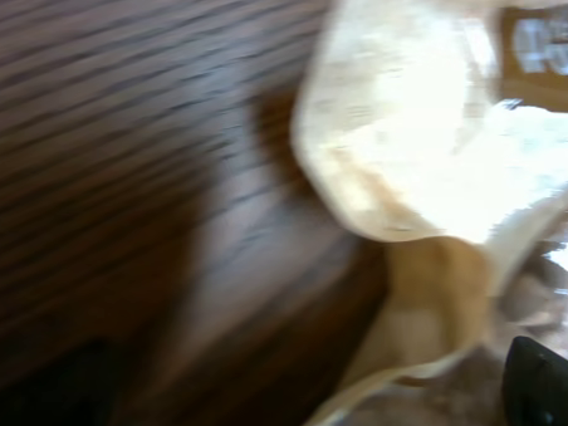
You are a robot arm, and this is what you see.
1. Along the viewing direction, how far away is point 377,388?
~119 mm
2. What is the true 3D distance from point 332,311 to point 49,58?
~94 mm
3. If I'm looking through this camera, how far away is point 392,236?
~120 mm
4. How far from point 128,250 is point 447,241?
~89 mm
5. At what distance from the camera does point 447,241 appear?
~119 mm
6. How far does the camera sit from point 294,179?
~110 mm
